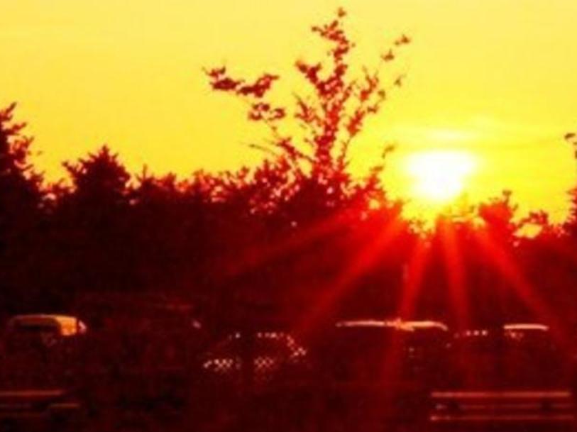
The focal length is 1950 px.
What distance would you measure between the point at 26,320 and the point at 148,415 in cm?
1498

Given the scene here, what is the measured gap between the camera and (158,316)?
142 ft

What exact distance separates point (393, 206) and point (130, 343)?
50.2 feet

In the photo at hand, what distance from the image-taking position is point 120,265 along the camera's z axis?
6050 centimetres

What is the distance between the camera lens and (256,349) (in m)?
30.9

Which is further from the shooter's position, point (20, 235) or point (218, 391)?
point (20, 235)

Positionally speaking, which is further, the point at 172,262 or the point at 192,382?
the point at 172,262

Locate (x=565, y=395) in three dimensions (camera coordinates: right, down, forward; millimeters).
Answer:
(3746, 2436, 26316)

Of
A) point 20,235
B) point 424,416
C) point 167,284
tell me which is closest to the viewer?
point 424,416

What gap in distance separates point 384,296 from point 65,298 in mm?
16387

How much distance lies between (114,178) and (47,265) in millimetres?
8708

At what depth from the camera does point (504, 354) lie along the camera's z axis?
31018 mm

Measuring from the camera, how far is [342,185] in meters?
42.1

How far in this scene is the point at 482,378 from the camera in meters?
30.4

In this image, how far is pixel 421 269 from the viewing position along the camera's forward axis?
51.1m

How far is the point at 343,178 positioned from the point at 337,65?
9.51 feet

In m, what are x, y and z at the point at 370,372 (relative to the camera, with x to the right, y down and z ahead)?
(1.29, 2.46, 30.63)

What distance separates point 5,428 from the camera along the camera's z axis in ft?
90.8

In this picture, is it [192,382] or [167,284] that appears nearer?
[192,382]

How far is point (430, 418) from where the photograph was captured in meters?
26.9

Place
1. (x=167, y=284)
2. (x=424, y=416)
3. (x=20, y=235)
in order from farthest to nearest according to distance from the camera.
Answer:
(x=167, y=284), (x=20, y=235), (x=424, y=416)

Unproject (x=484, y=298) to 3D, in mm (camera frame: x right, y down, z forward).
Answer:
(5393, 2293, 53633)

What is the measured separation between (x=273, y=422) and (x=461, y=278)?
26.1 m
